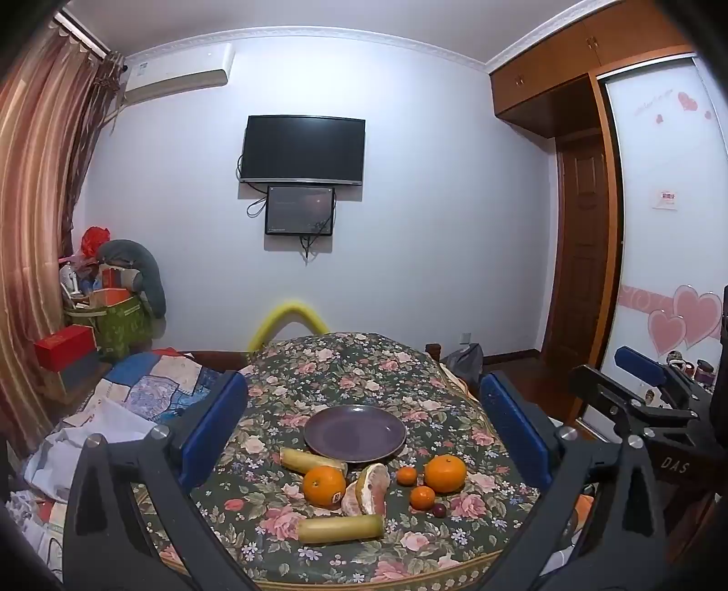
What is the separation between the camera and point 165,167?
1.33 m

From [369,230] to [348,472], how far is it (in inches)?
58.38

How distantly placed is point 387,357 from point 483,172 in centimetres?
164.4

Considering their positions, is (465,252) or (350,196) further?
(465,252)

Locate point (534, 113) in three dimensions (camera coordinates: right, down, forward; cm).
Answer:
(127.7, -136.0, 149.5)

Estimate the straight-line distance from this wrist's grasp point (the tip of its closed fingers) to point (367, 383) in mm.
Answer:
641

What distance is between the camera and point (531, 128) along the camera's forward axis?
5.851 ft

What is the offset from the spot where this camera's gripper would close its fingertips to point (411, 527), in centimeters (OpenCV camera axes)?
(6.1, 27.5, 14.1)

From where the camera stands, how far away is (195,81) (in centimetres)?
117.5

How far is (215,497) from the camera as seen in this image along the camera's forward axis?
0.912 ft

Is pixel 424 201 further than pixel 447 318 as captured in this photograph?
No

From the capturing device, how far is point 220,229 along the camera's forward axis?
1.50m

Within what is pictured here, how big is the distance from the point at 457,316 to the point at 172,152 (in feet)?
7.58

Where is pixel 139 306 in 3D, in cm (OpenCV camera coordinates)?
(-138.8, 7.8, 131.4)

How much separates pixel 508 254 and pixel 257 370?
1941mm

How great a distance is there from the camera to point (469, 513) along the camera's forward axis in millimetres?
288

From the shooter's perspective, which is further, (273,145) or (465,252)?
(465,252)

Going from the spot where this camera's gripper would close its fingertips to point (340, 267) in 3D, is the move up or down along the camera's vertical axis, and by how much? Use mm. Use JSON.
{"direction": "up", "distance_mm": 195}

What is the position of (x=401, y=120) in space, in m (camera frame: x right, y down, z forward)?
(0.244, -1.159, 1.609)

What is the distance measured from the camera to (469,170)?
1777 mm

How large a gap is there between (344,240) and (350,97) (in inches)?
38.34

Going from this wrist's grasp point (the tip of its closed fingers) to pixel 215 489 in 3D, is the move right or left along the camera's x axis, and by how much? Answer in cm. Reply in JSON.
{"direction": "left", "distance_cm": 22.0}

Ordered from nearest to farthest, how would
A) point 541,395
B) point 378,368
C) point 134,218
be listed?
point 378,368 < point 134,218 < point 541,395

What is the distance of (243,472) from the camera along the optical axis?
338 millimetres

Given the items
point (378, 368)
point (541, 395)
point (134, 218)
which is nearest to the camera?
point (378, 368)

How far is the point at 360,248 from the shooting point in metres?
1.72

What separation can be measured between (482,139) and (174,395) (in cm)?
239.4
